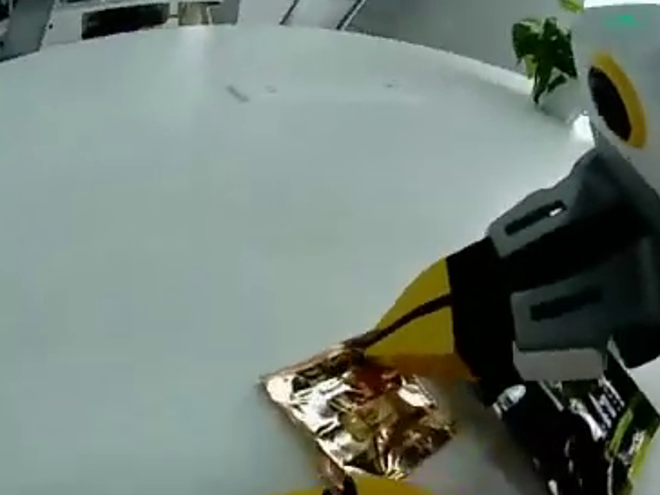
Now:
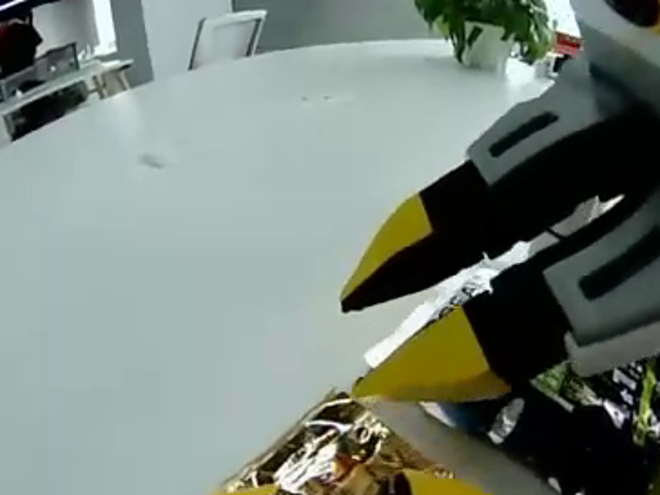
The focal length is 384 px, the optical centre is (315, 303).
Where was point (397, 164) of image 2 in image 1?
[461, 170]
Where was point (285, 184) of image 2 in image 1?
[361, 153]
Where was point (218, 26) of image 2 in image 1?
out of view
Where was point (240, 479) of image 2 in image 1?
[278, 376]
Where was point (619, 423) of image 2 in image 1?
[596, 437]
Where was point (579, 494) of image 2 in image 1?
[553, 481]
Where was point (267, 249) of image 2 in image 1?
[337, 200]
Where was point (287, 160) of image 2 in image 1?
[365, 134]
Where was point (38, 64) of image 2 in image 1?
out of view
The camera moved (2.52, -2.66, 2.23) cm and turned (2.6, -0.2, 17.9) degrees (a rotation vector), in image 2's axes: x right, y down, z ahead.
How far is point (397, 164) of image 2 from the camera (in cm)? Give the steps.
In image 1: (461, 170)
Lens distortion: too large to triangulate
Depth ≈ 31.9 cm
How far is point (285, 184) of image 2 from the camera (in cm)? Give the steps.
In image 1: (361, 153)
Lens distortion: too large to triangulate
Depth ≈ 29.7 cm
